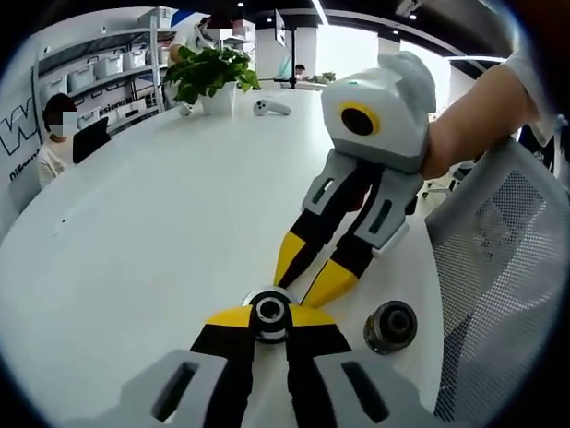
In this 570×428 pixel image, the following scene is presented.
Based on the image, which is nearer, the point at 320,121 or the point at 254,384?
the point at 254,384

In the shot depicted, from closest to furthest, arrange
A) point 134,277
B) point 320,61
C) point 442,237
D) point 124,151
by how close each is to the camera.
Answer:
point 134,277, point 442,237, point 124,151, point 320,61

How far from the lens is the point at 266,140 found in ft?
1.34

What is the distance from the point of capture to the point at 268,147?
1.246ft

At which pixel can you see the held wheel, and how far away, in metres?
(269, 312), 0.126 metres

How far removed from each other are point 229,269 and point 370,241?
0.12 m

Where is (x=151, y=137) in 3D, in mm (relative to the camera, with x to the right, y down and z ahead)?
(-429, -251, 489)

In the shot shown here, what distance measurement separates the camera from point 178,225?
20.5 cm

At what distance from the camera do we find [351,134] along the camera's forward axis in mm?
117

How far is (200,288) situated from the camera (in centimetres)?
14.9

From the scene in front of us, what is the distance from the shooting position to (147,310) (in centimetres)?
12.4

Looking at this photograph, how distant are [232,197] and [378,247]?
190mm

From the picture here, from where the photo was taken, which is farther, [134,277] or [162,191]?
[162,191]

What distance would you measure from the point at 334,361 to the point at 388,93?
0.399 ft

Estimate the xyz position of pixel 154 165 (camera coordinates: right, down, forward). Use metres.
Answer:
(-0.267, -0.102, 0.328)

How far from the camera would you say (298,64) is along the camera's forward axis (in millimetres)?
3951

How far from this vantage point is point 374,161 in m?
0.14

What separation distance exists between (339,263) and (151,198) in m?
0.27
